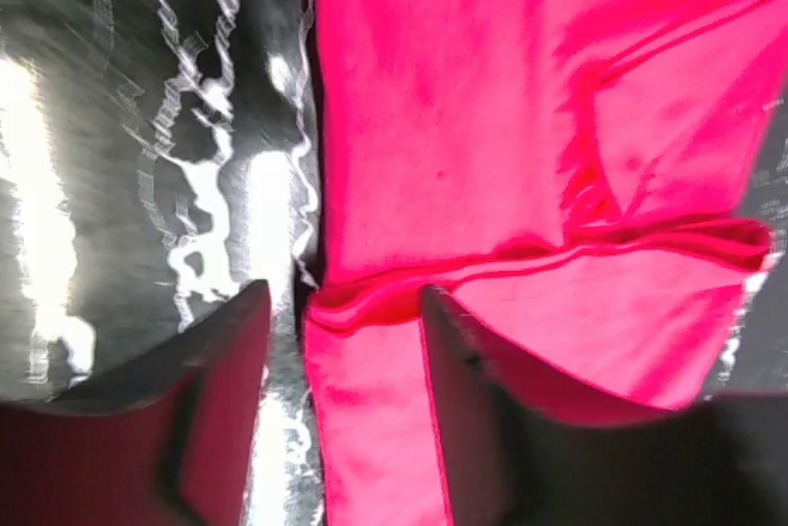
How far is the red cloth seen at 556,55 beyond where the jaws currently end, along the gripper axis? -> 9.8cm more.
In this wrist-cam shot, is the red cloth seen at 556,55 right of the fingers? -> Yes
